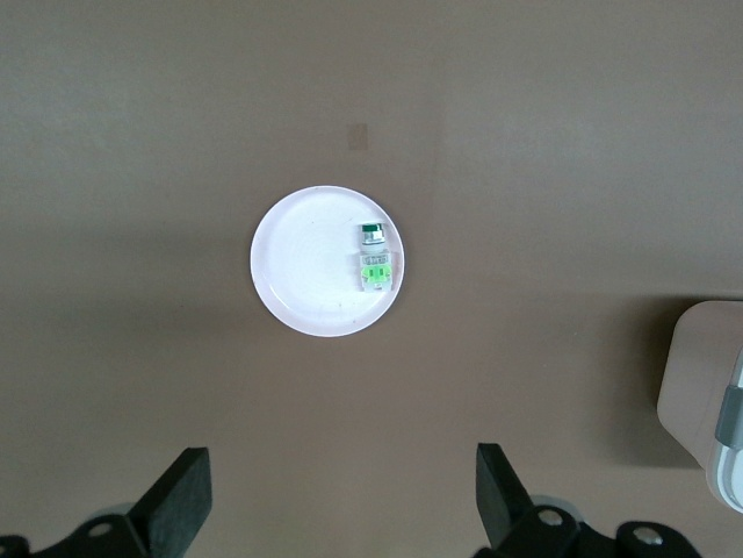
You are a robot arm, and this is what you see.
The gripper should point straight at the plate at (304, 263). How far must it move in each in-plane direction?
Left by 8 centimetres; up by 5 centimetres
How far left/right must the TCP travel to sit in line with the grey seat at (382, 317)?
No grey seat in view
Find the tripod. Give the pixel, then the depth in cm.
No tripod in this image
